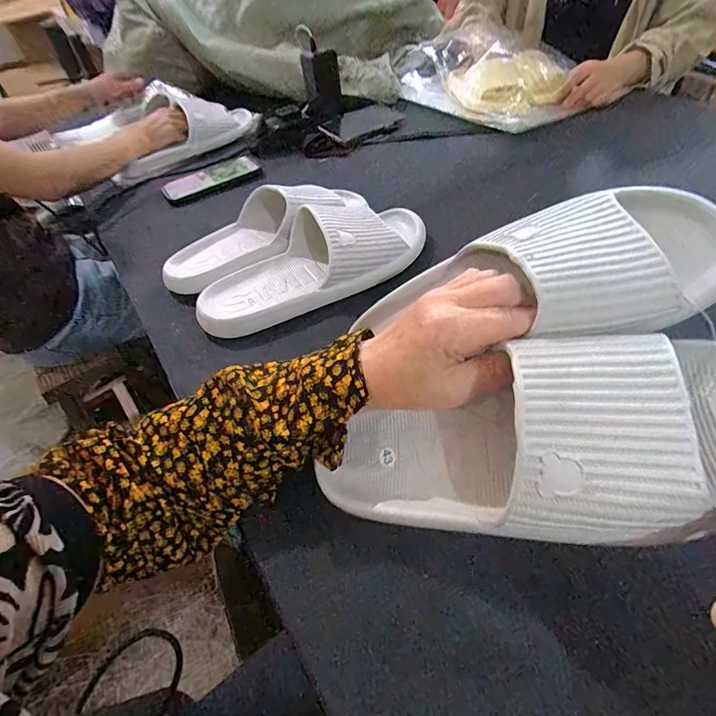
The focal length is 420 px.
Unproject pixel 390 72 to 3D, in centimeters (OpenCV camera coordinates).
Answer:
(7.3, -64.2, 94.9)

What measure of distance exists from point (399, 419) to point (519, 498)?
4.24 inches

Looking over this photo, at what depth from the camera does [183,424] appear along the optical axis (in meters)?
0.307

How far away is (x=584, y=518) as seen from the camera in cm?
21.4

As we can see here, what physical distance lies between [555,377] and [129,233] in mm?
839

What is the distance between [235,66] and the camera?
1.060m

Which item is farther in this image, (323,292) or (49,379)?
(49,379)

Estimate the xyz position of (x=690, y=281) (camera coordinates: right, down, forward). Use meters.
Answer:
(0.194, -0.045, 0.247)

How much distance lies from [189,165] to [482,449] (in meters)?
0.814

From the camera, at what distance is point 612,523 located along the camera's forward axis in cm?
21.2

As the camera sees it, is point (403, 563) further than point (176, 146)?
No

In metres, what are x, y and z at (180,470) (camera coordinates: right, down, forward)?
(-0.125, 0.080, 0.298)

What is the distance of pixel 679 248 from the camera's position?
10.08 inches

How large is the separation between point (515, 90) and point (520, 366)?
0.828m

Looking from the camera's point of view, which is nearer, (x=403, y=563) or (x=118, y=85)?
(x=403, y=563)

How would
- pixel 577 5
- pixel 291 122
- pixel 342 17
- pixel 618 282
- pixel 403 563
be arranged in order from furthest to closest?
pixel 342 17
pixel 577 5
pixel 291 122
pixel 403 563
pixel 618 282

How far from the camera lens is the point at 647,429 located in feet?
0.675

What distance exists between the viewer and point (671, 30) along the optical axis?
0.838 meters

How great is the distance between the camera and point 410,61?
1.119 meters

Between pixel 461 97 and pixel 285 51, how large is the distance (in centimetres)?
52.9

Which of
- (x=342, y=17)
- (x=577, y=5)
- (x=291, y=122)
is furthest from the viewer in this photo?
(x=342, y=17)

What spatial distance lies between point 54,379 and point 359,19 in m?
1.235

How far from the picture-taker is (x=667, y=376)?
21.4cm
